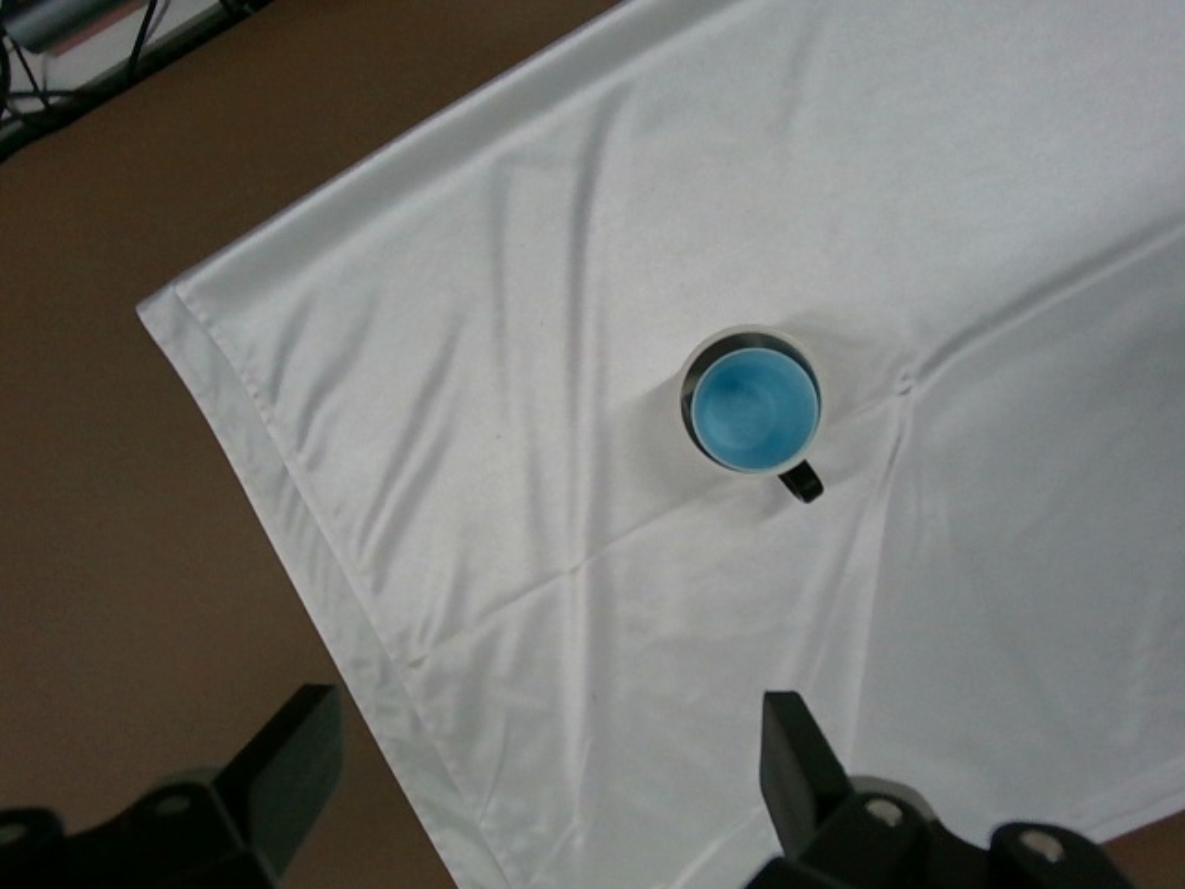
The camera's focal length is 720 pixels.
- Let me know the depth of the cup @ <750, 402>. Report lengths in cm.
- Estimated at 44.1 centimetres.
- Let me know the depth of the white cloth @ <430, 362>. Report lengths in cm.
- Estimated at 54.4 centimetres.
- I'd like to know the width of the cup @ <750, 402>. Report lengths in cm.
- Something like 8.4 centimetres.
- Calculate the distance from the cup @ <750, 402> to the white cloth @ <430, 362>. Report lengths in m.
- Roughly 0.246 metres in a straight line.
